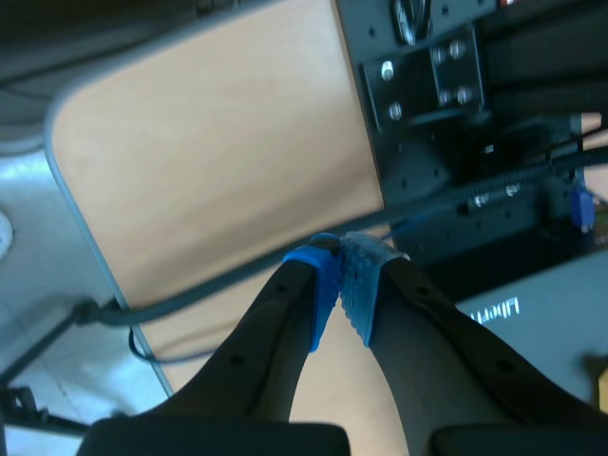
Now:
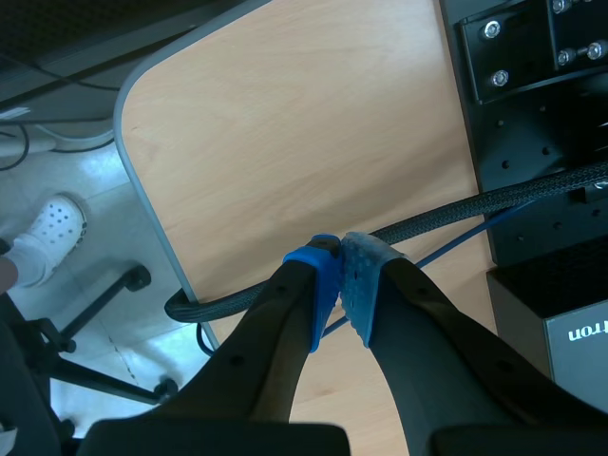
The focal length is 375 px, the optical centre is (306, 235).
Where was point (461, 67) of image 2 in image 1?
[365, 100]
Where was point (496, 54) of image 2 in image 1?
[392, 91]
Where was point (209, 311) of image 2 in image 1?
[140, 316]
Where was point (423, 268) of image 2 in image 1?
hidden
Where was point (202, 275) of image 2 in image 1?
[134, 282]
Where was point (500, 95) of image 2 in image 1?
[397, 125]
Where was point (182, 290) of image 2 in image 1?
[114, 296]
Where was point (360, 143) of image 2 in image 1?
[280, 162]
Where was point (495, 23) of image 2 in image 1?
[390, 68]
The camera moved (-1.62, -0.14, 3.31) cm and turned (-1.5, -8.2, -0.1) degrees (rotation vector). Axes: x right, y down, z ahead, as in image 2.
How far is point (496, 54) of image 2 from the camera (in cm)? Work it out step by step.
Same point in image 1: (392, 91)
Lens distortion: small
Corrected for the turn = (392, 91) rotated by (1.5, 8.2, 0.1) degrees = (452, 73)
Disparity in x = 452 - 496 = -44 px
Pixels from centre = 452 - 306 = 146 px
Depth = (focal length * move right - pixels from centre * move ahead) / disparity = (375 * (-1.62) - 146 * 3.31) / (-44) = (-607.5 - 483.26) / (-44) = -1090.76 / (-44) = 24.8 cm
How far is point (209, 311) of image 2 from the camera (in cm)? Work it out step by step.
Same point in image 1: (140, 316)
Lens distortion: small
Corrected for the turn = (140, 316) rotated by (1.5, 8.2, 0.1) degrees = (201, 302)
Disparity in y = 302 - 311 = -9 px, too small to triangulate
Depth: about 28.4 cm
